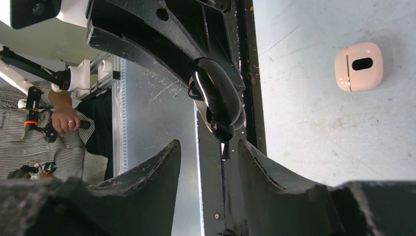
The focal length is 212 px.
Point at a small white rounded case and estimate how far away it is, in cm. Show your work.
Location: (358, 66)
Endpoints: (355, 44), (361, 90)
Apparent size = √((361 - 355)² + (90 - 44)²) = 46 px
Actual size ≈ 5.2 cm
Depth = focal length · actual size / apparent size = 212 · 5.2 / 46 = 24.0 cm
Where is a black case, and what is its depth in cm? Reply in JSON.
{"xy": [216, 101], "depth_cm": 12.9}
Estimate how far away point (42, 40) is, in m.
1.643
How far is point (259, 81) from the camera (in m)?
0.352
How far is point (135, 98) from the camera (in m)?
0.646
